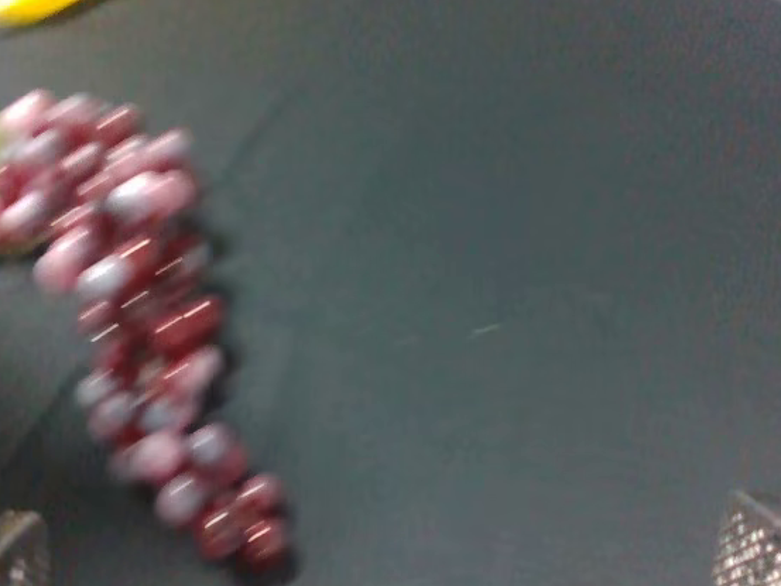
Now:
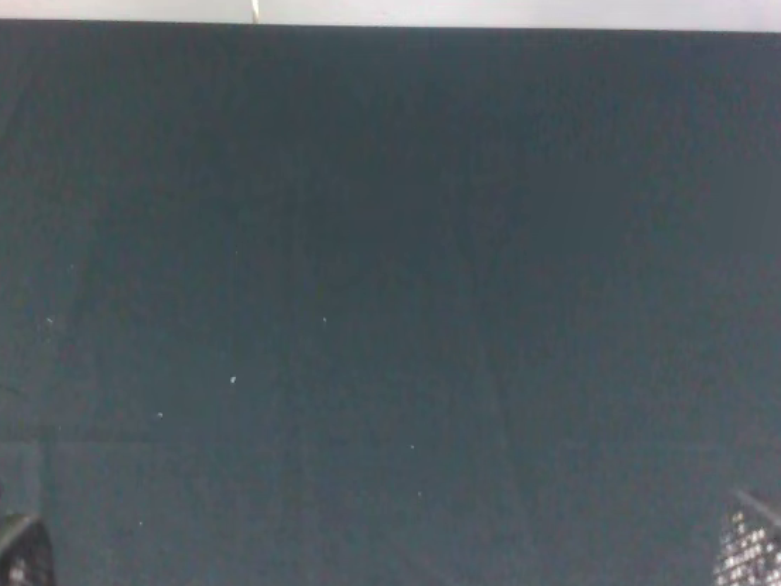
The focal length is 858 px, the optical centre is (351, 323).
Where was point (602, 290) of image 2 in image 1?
out of view
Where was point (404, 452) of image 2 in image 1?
[644, 466]
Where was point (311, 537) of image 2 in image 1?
[521, 515]
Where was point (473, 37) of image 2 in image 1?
out of view
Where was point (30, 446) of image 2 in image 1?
[285, 332]
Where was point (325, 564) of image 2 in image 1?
[528, 547]
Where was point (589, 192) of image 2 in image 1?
out of view
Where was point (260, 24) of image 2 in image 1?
out of view
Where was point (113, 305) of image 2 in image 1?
[394, 221]
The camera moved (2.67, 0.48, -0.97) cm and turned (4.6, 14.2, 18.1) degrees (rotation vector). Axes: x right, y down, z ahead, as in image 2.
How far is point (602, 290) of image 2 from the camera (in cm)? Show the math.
In image 1: out of view, so can't triangulate
Estimated depth: about 48.7 cm
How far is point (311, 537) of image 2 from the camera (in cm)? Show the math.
In image 1: (521, 515)
Lens distortion: small
With the camera's turn undone = (521, 515) rotated by (-4.6, -14.2, -18.1) degrees = (372, 553)
Parallax in x = 372 - 311 = 61 px
Pixels from centre = 372 - 351 = 21 px
Depth = (focal length * move right - pixels from centre * move ahead) / parallax = (858 * 2.67 - 21 * (-0.97)) / 61 = (2290.86 - (-20.37)) / 61 = 2311.23 / 61 = 37.9 cm
